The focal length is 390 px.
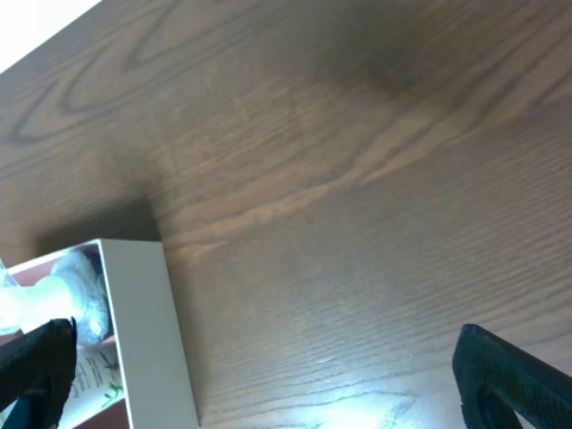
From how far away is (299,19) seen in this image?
1.240 ft

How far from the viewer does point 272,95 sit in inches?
14.91

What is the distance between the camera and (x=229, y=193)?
1.255 feet

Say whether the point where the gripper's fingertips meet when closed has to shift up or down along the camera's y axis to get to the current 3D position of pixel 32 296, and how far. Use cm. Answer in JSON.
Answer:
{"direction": "down", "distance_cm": 2.5}

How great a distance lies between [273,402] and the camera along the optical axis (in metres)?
0.351

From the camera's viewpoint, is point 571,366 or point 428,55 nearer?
point 571,366

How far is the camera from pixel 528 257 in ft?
0.997

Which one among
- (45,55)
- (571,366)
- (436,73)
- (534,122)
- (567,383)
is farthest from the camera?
(45,55)

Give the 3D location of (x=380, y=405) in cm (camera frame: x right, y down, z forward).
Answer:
(7.8, 15.8, 32.4)

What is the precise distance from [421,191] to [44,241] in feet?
1.395

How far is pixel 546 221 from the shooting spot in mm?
303

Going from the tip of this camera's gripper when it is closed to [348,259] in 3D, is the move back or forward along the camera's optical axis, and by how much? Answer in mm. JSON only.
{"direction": "forward", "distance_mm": 248}

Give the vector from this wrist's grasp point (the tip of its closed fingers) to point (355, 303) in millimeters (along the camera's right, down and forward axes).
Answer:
(65, 42, 243)

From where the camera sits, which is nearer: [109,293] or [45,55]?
[109,293]

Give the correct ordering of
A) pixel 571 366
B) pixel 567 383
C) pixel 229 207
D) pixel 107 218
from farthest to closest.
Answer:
pixel 107 218, pixel 229 207, pixel 571 366, pixel 567 383

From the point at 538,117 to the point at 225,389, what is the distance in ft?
1.165

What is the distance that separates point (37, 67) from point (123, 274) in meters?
0.338

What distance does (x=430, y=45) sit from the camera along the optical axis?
0.340 m

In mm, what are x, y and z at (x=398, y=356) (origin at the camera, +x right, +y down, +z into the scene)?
(92, 117, 324)

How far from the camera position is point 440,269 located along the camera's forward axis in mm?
321

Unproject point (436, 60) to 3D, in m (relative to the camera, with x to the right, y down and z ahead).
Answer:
(0.129, -0.132, 0.337)

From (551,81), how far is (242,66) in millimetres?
268

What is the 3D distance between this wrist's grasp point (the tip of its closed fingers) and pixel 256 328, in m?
0.277

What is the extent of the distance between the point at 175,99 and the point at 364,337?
12.03 inches

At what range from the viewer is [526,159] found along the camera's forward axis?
311 mm

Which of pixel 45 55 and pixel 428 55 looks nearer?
pixel 428 55

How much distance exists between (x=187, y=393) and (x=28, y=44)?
1.560ft
